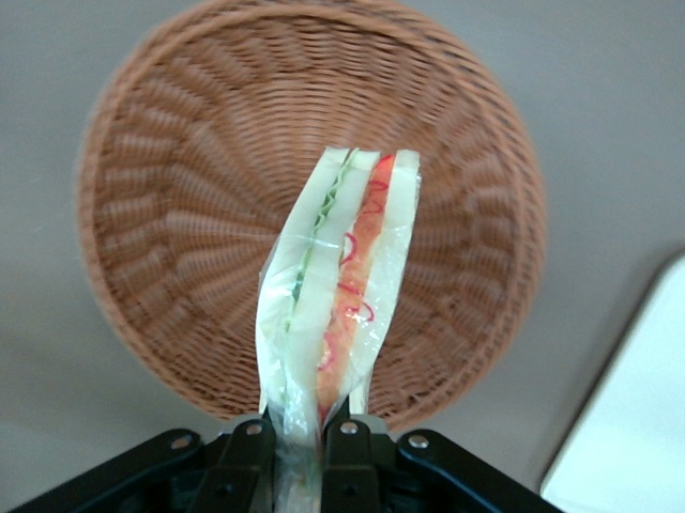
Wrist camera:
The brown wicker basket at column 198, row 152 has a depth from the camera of 287 millimetres.
